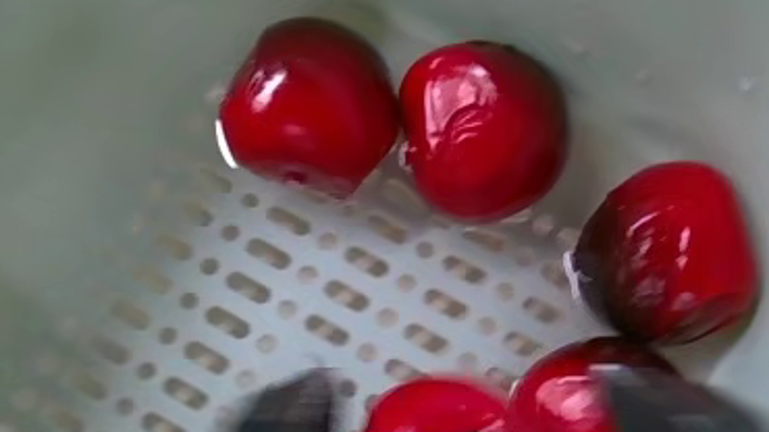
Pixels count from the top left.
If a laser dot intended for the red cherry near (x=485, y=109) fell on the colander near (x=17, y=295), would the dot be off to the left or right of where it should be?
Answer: left
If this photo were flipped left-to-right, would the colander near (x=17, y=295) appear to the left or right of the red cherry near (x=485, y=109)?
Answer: right
